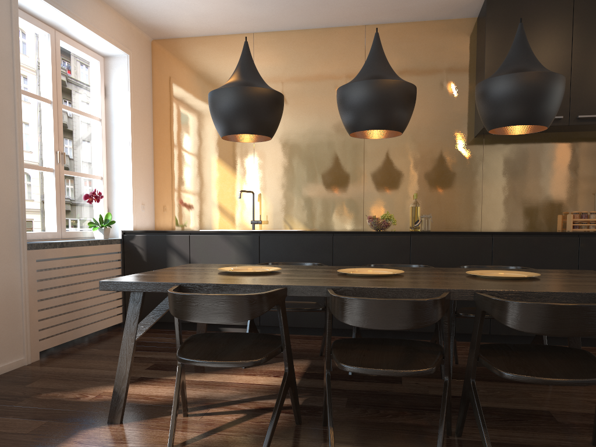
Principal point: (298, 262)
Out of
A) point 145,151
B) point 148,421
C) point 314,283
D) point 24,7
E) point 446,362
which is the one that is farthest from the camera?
point 145,151

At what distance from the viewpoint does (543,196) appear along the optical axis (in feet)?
15.1

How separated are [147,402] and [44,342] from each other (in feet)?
4.43

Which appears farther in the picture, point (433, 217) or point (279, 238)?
point (433, 217)

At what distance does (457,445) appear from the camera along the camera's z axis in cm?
220

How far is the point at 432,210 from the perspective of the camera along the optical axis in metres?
4.78

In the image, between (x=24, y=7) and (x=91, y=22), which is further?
(x=91, y=22)

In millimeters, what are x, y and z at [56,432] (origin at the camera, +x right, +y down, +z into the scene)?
(-1093, 772, 2331)

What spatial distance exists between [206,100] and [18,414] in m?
3.50

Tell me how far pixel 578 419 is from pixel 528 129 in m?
1.47

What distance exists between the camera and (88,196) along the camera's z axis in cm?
425

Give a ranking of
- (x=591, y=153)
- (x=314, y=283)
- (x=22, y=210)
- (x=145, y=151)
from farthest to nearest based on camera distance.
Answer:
(x=145, y=151), (x=591, y=153), (x=22, y=210), (x=314, y=283)

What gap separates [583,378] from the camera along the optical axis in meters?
1.86

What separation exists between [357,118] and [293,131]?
250cm

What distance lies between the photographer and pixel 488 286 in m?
2.20

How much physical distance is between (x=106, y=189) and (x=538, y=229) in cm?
398

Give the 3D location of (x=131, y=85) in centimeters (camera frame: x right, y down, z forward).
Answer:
(-154, -164, 477)

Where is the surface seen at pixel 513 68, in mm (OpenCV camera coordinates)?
(1013, -910, 2425)

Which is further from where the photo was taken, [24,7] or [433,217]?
[433,217]

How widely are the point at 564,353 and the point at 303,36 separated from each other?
387cm

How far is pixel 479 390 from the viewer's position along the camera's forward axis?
2.94 meters

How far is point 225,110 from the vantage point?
2.64 metres

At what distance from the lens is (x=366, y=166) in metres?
4.86
